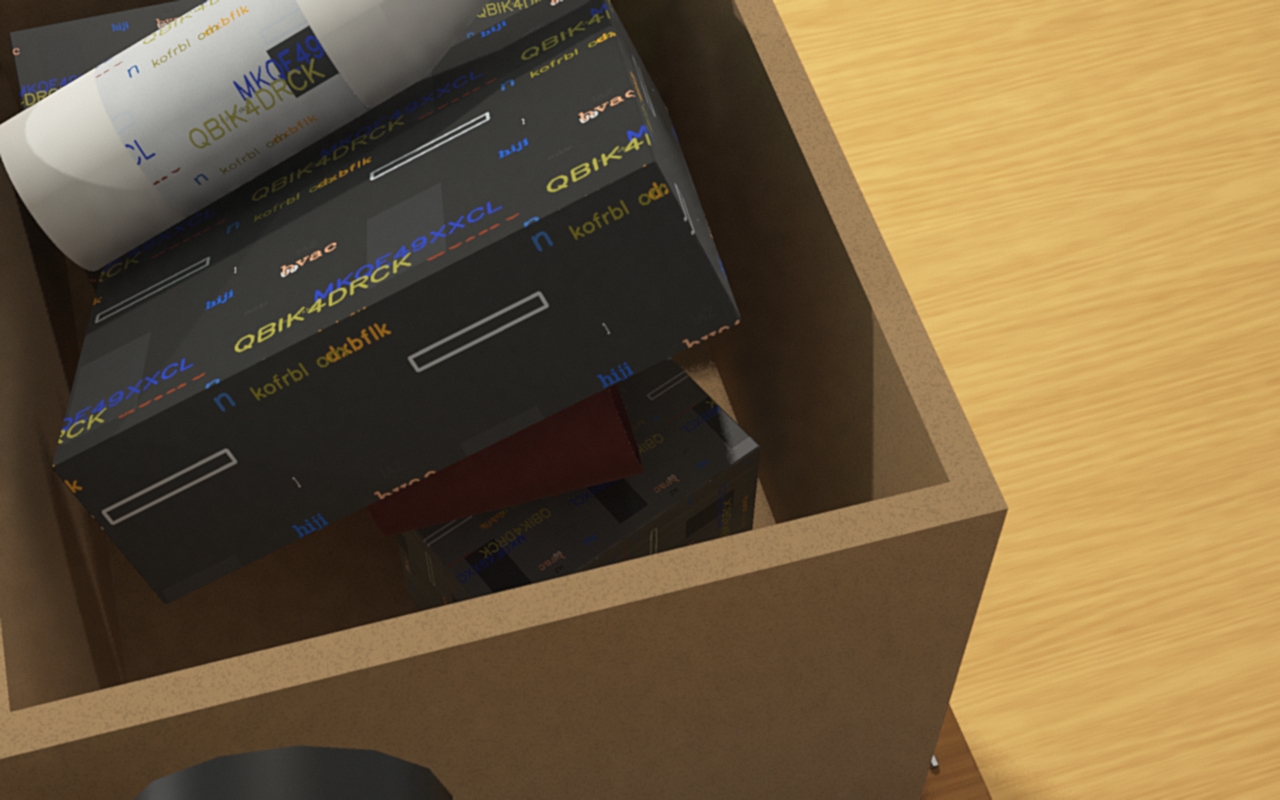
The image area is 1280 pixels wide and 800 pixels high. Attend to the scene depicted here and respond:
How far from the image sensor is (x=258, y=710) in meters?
0.530

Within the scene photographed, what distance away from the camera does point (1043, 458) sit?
180.2 centimetres

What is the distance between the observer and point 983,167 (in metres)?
2.013

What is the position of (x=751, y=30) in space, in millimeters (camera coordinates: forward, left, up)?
(671, -39, 130)

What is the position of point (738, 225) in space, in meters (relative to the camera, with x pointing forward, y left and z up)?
(0.752, -0.039, 0.069)

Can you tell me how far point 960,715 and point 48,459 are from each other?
1.104m

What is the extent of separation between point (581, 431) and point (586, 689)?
12.4 cm

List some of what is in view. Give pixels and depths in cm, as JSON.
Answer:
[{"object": "box", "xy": [391, 300], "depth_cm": 57.4}]

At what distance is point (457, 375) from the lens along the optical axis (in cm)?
59.1

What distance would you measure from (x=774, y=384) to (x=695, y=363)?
0.107 m

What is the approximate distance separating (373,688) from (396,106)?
9.61 inches

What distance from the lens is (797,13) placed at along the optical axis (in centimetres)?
214.5

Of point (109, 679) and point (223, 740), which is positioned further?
point (109, 679)

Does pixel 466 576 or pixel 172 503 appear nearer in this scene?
pixel 172 503

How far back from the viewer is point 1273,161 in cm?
201.9

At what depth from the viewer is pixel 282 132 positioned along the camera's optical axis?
65.6cm

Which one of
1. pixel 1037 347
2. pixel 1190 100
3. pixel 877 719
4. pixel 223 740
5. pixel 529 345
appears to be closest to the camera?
pixel 223 740

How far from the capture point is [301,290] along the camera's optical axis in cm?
60.6
